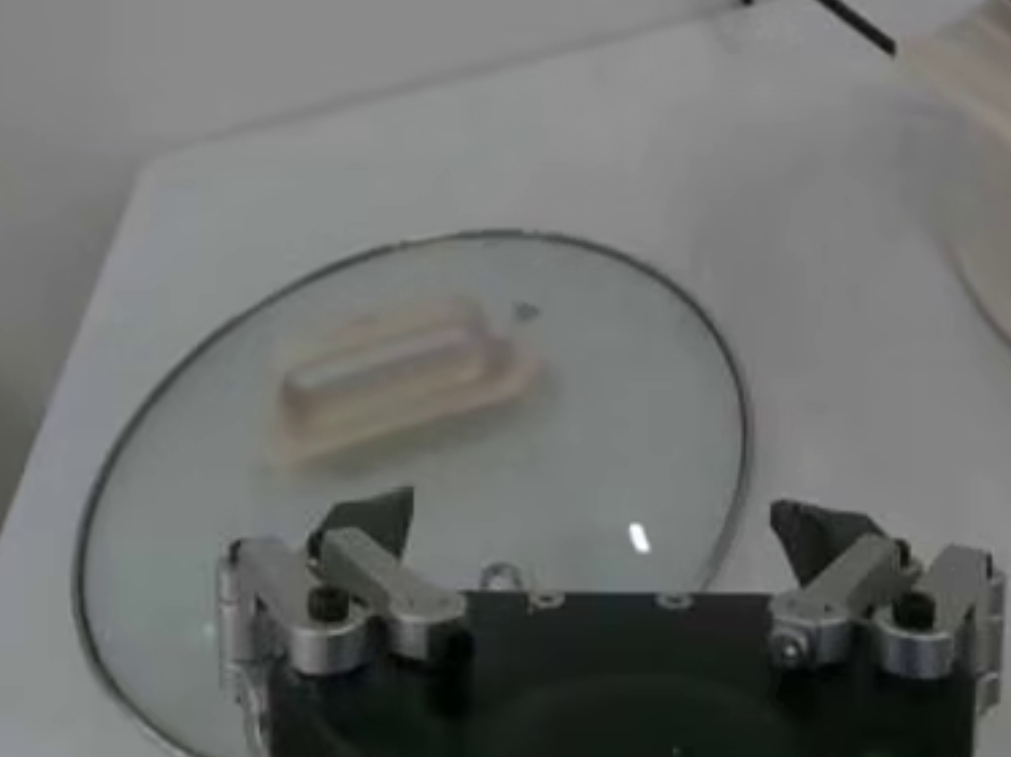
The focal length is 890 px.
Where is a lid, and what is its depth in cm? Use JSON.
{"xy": [493, 369], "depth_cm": 35.5}
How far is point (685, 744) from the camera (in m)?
0.127
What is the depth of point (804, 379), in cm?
37.2
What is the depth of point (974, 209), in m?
0.372
